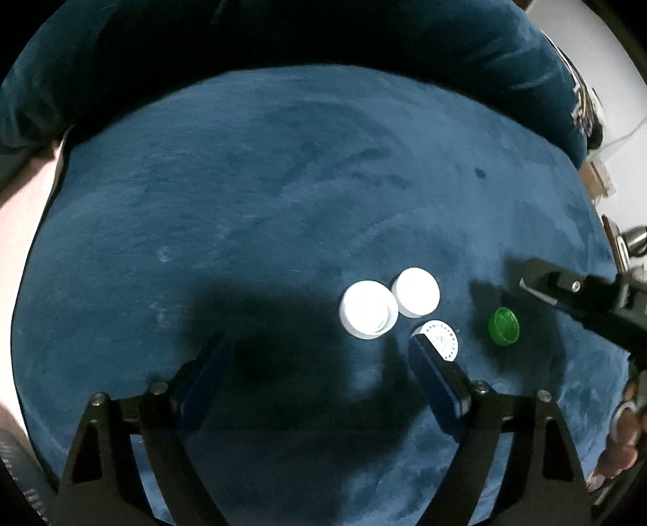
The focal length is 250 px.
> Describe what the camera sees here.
The camera looks down on a blue velvety seat with a padded rim along the far side. A few small white caps and a green one lie on the fabric. Black gripper parts reach in from the bottom and the right, with part of a hand visible at the right edge.
> Looking at this photo, what's the depth of the blue velvet seat located at (283, 183)?
About 17.1 cm
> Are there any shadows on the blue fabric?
Yes, dark soft-edged shadows
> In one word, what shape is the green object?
Round
